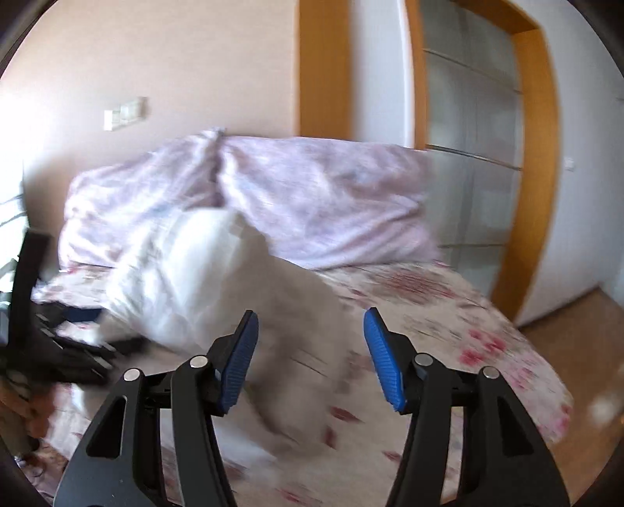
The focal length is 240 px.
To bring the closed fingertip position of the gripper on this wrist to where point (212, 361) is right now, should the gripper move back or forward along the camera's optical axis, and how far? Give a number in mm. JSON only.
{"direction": "back", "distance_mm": 56}

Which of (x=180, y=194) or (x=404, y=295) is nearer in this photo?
(x=404, y=295)

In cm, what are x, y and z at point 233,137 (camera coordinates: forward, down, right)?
(57.4, -31.5, -21.4)

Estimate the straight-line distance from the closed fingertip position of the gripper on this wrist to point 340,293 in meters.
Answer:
0.326

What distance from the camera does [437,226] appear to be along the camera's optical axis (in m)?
1.079

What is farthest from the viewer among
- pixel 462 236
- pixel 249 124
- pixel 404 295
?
pixel 462 236

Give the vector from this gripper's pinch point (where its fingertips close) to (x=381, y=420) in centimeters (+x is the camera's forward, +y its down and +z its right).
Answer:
(7.8, 14.6, 7.5)

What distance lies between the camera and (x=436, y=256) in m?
0.560

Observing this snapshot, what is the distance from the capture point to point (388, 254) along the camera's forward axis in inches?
21.20

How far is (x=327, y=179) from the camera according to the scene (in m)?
0.524

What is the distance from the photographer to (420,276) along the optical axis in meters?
0.502

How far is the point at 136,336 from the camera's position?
0.161 meters

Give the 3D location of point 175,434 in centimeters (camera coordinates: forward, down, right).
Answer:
(3.9, 4.5, -3.3)

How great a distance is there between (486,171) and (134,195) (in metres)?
1.519

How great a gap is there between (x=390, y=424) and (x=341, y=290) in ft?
0.918

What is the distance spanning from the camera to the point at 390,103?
23.41 inches

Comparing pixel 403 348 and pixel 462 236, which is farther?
pixel 462 236

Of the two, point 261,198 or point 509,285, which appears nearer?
point 261,198

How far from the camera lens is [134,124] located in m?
0.547

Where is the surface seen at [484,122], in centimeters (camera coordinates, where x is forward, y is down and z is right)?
(87.0, -68.3, 90.2)

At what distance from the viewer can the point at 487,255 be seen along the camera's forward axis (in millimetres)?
1166

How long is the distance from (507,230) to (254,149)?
4.836ft

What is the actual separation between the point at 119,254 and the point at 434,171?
123.6 centimetres

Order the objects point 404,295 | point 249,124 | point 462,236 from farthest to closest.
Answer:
point 462,236, point 249,124, point 404,295

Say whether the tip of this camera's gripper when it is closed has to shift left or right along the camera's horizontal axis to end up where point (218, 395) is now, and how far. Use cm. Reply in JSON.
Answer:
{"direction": "left", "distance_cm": 2.9}

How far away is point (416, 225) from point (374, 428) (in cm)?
48.0

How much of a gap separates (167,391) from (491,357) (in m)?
0.398
